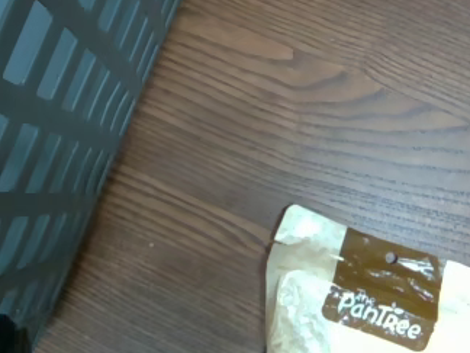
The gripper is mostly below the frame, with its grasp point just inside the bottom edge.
**Side offset from my fingertips to the tan Pantree snack bag at (385, 321)?
Options: 3 inches left | 3 inches right**
3 inches right

**Along the viewing direction, how far away is the tan Pantree snack bag at (385, 321)?
Options: 12 inches | 23 inches**
12 inches

